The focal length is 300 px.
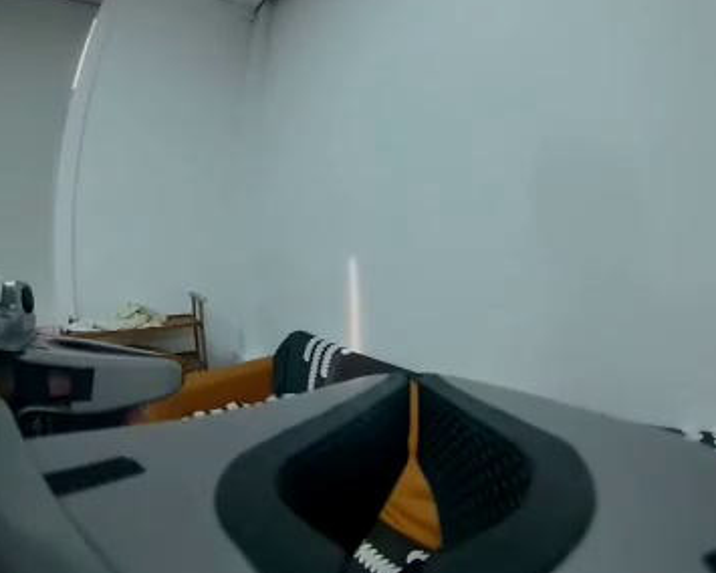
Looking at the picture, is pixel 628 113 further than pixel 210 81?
No

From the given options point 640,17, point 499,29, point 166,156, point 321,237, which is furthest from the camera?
point 166,156

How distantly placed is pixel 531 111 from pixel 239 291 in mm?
1883

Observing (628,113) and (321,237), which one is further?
(321,237)

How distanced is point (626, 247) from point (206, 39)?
7.984 feet

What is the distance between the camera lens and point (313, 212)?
52.17 inches

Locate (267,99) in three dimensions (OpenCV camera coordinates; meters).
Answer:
(-0.588, -1.090, 1.610)

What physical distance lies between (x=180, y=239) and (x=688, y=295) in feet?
7.133

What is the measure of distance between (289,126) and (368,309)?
103.7 centimetres

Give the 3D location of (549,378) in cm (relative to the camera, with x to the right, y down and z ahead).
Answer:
(45.9, 24.7, 67.2)

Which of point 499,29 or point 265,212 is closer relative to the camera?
point 499,29

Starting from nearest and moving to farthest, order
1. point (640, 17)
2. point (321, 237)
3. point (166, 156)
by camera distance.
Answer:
point (640, 17) → point (321, 237) → point (166, 156)

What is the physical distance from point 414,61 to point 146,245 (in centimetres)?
168.7

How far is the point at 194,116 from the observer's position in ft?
5.300

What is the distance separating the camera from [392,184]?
0.982 metres

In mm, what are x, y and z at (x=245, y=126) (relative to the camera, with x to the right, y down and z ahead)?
(-778, -1012, 1798)

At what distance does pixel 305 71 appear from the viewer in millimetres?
1326

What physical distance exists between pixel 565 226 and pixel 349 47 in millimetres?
1170

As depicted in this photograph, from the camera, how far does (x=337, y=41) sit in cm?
113.9

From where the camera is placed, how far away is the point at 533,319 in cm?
68.9

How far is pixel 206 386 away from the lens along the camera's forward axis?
1.427m

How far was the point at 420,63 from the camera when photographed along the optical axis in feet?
2.742

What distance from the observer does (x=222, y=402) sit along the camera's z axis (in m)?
1.475
